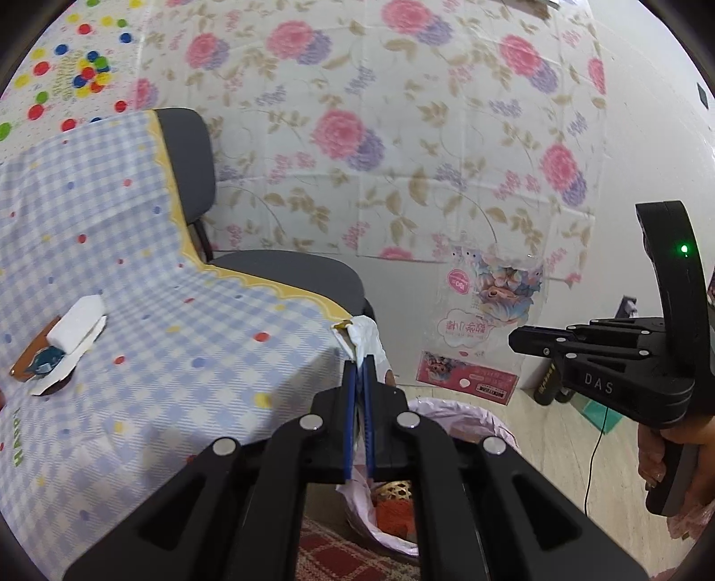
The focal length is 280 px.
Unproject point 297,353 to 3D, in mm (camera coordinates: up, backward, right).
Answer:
(-50, -263, -58)

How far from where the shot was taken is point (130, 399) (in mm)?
174

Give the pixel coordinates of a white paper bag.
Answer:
(367, 337)

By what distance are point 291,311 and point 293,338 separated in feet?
0.153

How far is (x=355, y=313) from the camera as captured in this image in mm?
339

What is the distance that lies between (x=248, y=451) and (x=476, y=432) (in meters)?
0.442

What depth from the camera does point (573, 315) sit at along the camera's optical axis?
611 millimetres

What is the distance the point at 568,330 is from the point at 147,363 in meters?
0.383

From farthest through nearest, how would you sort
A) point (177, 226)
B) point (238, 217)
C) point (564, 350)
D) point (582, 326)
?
point (238, 217) > point (177, 226) > point (582, 326) > point (564, 350)

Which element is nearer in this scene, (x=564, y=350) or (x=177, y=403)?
(x=564, y=350)

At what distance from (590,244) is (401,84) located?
23.40 inches

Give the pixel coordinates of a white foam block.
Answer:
(77, 323)

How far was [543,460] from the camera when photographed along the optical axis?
0.540 metres

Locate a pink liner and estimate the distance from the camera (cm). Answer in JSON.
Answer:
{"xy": [464, 413], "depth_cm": 41.3}

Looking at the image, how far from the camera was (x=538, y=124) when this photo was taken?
404 mm

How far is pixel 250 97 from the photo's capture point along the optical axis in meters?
0.461

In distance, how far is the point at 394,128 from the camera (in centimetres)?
47.3

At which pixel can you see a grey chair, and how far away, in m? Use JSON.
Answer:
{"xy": [286, 267], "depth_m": 0.414}

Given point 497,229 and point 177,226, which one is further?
point 497,229

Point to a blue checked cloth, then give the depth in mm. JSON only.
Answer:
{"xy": [133, 277], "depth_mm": 369}

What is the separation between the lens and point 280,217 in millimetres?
605

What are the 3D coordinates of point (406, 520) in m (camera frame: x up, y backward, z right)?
(-0.355, -0.337, 0.081)
